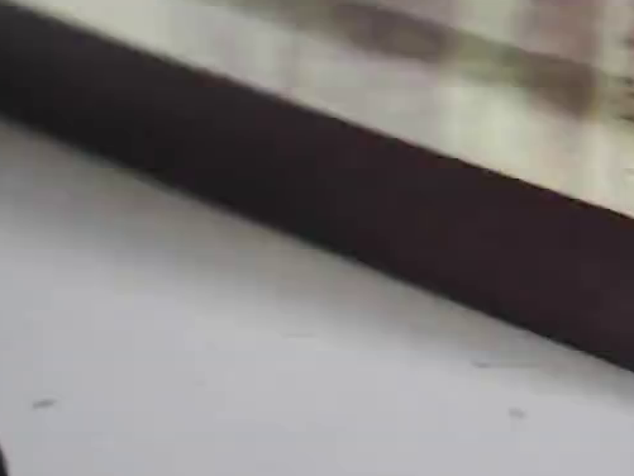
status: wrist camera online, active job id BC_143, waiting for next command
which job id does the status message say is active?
the active job id is BC_143.
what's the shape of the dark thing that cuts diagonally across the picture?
it's a long, straight band.
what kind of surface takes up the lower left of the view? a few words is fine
a plain pale surface with small marks
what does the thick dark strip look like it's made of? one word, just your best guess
plastic
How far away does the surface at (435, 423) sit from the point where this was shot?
About 0.193 m
